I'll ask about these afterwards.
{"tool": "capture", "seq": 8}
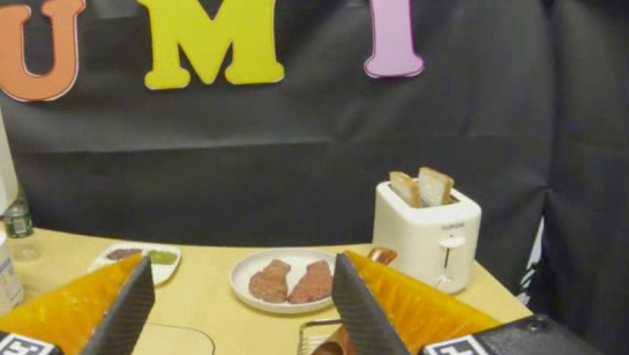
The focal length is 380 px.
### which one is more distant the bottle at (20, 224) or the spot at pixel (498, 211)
The spot at pixel (498, 211) is the farther one.

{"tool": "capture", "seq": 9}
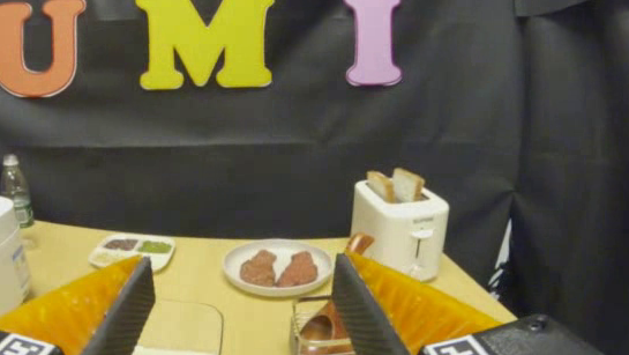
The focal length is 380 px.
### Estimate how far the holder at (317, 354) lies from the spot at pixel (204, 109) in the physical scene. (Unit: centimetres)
Straight line: 75.1 cm.

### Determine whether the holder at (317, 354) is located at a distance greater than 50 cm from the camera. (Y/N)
N

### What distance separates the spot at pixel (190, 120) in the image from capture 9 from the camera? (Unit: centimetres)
About 91.4 cm from the camera.

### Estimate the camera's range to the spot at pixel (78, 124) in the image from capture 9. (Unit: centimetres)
Looks like 82.1 cm.

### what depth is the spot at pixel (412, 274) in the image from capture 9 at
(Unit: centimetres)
The depth is 60.8 cm.

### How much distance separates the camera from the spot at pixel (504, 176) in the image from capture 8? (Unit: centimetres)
Around 96.6 cm.

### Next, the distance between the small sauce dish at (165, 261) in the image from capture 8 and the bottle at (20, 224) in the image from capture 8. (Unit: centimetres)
I get 29.7 cm.

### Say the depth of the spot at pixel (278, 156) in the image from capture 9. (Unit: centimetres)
Its depth is about 98.5 cm.

